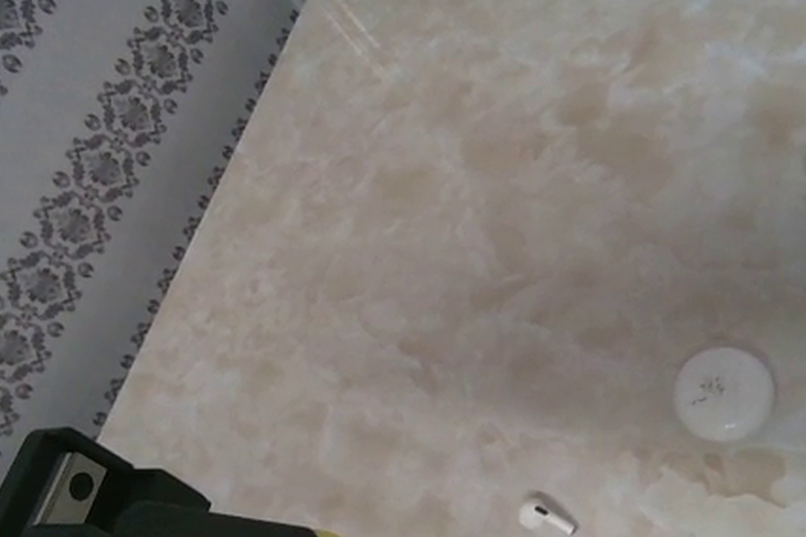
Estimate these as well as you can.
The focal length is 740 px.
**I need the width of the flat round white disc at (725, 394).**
Approximately 4.8 centimeters

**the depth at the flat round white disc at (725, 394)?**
Approximately 36.8 centimeters

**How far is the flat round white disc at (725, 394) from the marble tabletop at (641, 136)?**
Approximately 19.6 centimeters

